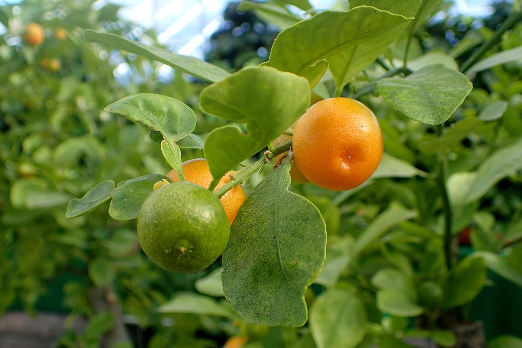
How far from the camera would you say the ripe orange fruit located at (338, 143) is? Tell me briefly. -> I'd estimate 256 mm.
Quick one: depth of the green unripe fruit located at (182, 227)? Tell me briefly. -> The camera is 222 mm from the green unripe fruit located at (182, 227).
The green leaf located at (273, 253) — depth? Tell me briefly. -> Somewhere near 227 mm.
